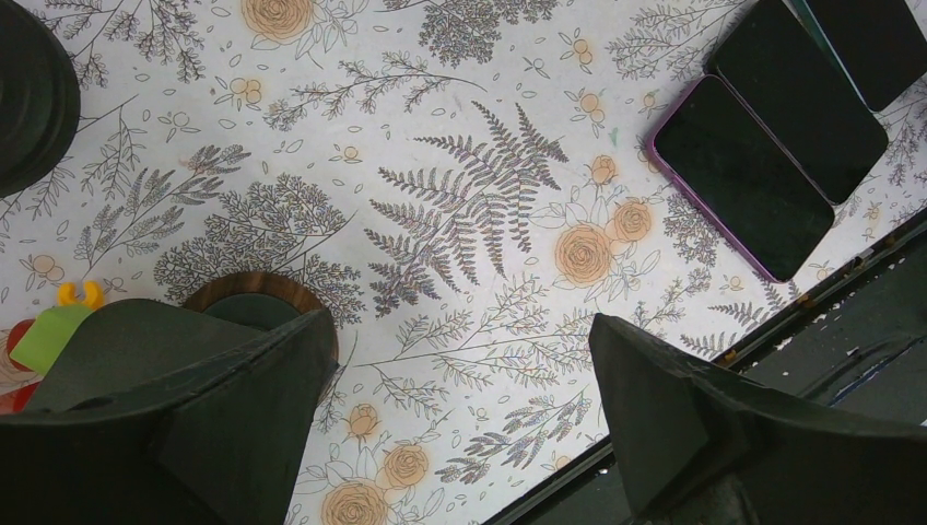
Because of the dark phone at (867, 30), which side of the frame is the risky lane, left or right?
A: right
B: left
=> A
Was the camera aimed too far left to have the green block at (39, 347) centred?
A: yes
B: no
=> B
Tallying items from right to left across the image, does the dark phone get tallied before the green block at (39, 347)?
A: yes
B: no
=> A
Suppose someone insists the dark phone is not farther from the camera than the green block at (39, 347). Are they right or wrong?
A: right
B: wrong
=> B
